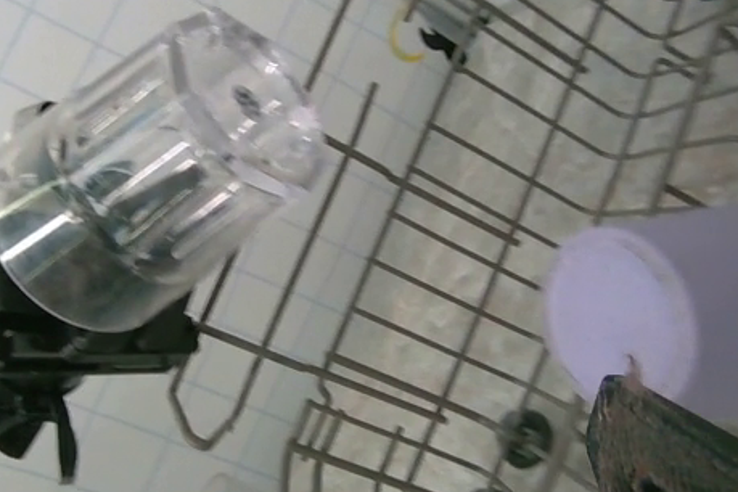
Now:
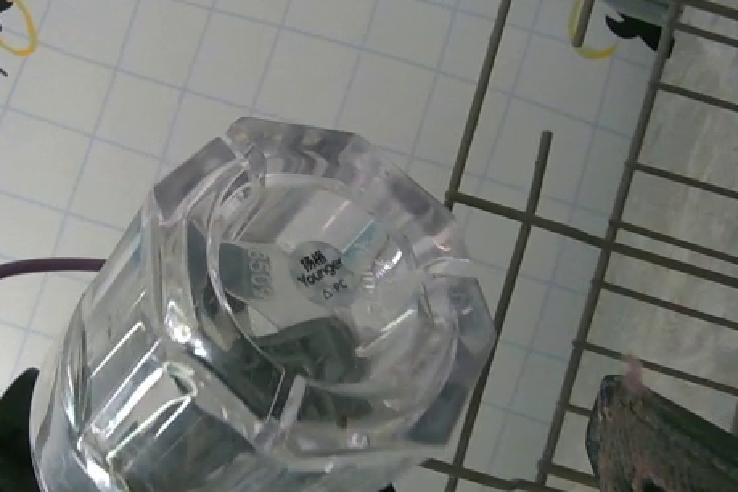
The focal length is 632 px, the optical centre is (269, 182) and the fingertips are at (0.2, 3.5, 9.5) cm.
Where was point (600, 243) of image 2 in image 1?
[398, 182]
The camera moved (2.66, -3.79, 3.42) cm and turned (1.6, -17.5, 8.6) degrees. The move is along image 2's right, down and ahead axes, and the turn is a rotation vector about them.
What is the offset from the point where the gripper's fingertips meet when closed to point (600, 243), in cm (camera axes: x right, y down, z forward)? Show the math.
Same point in image 1: (398, 182)
Lens distortion: small
With the camera's turn undone = (398, 182) rotated by (-1.6, 17.5, -8.6) degrees = (619, 163)
Shift in y = 163 - 243 = -80 px
Pixels from centre = 163 - 182 = -19 px
Depth = (focal length * move down - pixels from centre * move ahead) / shift = (632 * (-3.79) - (-19) * 3.42) / (-80) = (-2395.28 - (-64.98)) / (-80) = -2330.3 / (-80) = 29.1 cm
Right of the camera = (x - centre x) * depth / focal length = (600 - 269) * 29.1 / 632 = 15.2 cm
Down from the camera = (y - centre y) * depth / focal length = (243 - 182) * 29.1 / 632 = 2.8 cm
From the fingertips = (right, down, depth) - fingertips = (15.2, 2.8, 29.1) - (0.2, 3.5, 9.5) = (15.0, -0.7, 19.6) cm
Would closing now pinch that exact spot? no
